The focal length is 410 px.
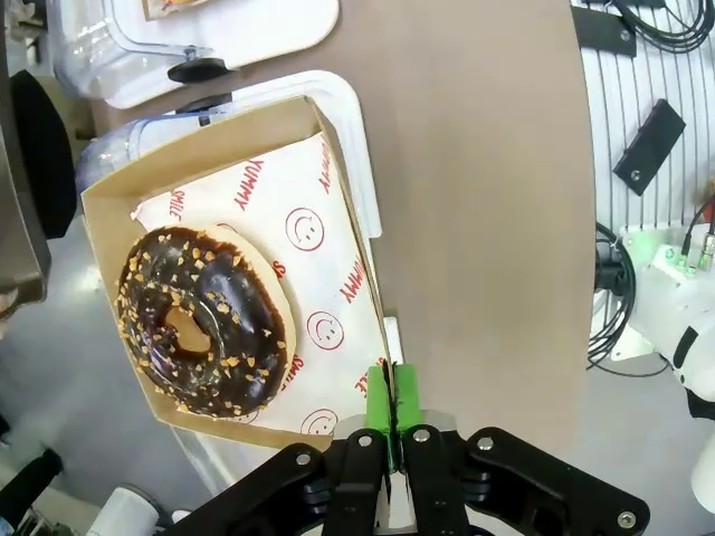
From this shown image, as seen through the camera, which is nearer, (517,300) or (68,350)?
(517,300)

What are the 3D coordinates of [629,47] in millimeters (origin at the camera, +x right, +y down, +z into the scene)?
(389, -323, 419)

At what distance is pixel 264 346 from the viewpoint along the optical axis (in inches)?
5.86

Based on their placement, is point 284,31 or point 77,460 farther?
point 77,460

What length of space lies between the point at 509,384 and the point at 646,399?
139.8 cm

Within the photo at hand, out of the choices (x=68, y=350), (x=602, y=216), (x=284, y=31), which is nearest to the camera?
(x=284, y=31)

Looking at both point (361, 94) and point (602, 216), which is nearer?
point (361, 94)

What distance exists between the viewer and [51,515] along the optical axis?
2979 mm

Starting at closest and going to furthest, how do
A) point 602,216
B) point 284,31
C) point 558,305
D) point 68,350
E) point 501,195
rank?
point 284,31, point 501,195, point 558,305, point 602,216, point 68,350

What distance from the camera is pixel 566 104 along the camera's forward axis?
362 mm

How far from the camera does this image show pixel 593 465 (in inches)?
59.51

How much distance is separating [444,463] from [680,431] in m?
2.160

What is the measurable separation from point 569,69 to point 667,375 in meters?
1.603

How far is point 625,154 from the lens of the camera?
19.29 inches

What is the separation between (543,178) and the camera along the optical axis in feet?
1.303

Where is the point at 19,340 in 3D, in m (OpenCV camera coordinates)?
(-2.107, 0.414, 1.885)

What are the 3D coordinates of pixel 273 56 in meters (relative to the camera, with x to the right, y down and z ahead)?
(-0.088, -0.230, 0.380)

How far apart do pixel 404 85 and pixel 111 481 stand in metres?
3.143

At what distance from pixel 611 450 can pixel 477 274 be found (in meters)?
1.654

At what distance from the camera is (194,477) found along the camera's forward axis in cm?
204.9

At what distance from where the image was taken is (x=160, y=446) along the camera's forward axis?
77.93 inches

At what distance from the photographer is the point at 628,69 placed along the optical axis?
445 mm

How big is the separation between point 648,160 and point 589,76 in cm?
15.3
